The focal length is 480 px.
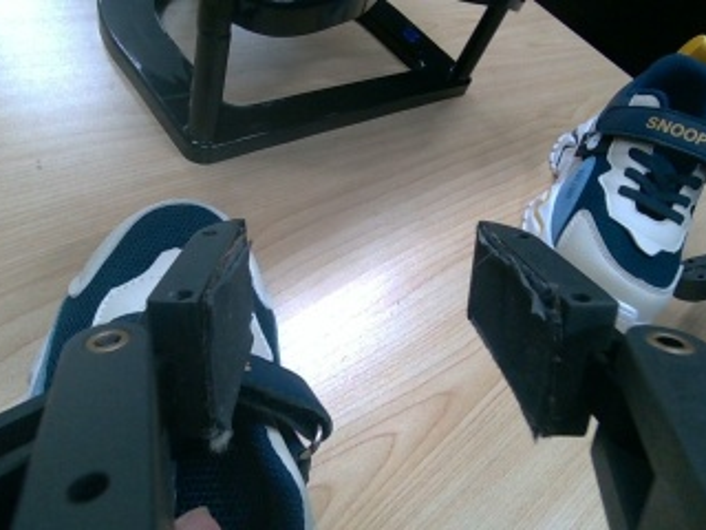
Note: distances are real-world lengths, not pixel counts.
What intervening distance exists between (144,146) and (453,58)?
1.029 ft

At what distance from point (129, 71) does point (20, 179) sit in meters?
0.10

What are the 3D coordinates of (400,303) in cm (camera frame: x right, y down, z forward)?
(2.6, 2.1, 26.5)

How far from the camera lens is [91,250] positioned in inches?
8.63

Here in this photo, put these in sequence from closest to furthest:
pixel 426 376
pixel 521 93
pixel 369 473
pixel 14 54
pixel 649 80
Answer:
pixel 369 473 < pixel 426 376 < pixel 14 54 < pixel 649 80 < pixel 521 93

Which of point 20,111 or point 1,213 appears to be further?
point 20,111

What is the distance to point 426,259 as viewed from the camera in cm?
29.1

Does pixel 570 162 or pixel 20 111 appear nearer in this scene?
pixel 20 111

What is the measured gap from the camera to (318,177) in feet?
0.98

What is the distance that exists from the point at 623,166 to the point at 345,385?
223mm

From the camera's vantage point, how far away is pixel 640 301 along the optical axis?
280 millimetres

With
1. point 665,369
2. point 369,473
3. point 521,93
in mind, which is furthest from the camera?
point 521,93

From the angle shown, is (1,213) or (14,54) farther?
(14,54)

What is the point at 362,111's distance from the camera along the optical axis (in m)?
0.34

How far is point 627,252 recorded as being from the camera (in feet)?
0.94

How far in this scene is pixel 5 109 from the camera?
0.25 metres

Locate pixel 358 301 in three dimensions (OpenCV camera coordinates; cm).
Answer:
(0.3, 1.9, 25.6)

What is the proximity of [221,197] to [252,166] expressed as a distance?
0.03 meters

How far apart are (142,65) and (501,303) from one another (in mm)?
281

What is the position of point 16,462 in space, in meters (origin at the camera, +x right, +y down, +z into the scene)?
(-0.046, 0.027, 0.062)

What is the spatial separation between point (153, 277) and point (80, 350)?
10.4cm

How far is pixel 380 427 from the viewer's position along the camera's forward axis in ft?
0.72

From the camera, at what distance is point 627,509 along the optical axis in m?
0.07
